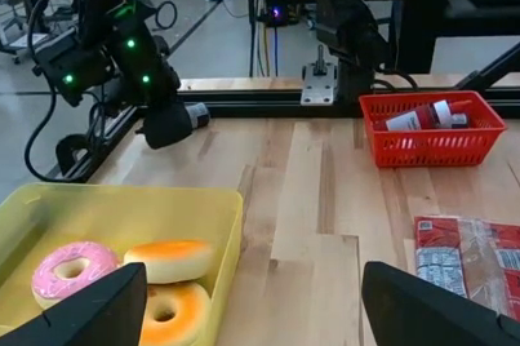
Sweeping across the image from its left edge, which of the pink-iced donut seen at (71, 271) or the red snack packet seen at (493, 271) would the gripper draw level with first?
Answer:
the pink-iced donut
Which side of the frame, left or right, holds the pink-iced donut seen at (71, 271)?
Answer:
left
